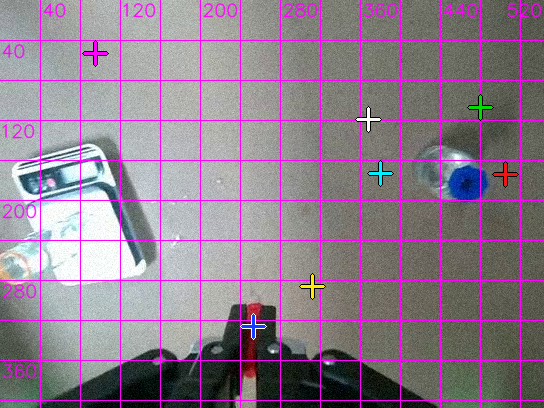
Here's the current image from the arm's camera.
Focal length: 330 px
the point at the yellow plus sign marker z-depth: 20 in.
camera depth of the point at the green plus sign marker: 16 in.
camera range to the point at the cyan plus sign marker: 17 in.
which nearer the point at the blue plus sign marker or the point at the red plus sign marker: The point at the blue plus sign marker.
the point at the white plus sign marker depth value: 17 in.
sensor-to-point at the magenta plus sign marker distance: 17 in.
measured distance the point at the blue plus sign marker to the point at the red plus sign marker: 17 in.
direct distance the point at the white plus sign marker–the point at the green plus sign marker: 5 in.
